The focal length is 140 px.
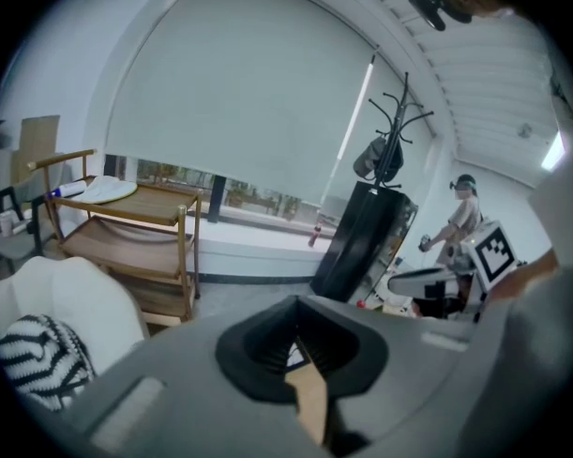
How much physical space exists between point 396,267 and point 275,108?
5.928ft

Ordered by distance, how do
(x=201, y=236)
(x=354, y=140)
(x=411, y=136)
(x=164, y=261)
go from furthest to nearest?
(x=411, y=136)
(x=354, y=140)
(x=201, y=236)
(x=164, y=261)

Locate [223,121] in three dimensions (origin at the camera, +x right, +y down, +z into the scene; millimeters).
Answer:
(-371, -624, 668)

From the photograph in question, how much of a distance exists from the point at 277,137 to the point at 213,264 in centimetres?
92.0

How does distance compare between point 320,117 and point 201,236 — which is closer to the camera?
point 201,236

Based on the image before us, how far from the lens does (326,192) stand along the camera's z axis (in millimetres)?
1145

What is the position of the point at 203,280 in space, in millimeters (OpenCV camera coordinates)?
(-569, 354, 875)

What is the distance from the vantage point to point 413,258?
2073 mm

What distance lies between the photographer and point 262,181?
3.027 ft

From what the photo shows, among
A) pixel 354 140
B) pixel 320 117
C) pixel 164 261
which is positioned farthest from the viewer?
pixel 354 140

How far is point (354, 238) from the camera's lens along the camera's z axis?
770 millimetres

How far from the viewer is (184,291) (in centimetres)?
46.6

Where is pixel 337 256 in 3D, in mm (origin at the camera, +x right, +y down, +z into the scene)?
(374, 207, 1005)

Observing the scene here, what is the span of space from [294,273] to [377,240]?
26.93 inches

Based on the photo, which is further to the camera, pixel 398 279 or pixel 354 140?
pixel 354 140

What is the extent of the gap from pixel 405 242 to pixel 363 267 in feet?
5.294

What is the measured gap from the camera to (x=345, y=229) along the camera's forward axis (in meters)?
0.984

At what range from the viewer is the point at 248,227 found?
1.099 metres

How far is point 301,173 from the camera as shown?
3.254ft

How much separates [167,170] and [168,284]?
2.464 feet

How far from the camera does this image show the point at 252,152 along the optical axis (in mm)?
813

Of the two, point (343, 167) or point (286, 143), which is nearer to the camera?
point (286, 143)

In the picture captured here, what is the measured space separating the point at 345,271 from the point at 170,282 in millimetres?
1099
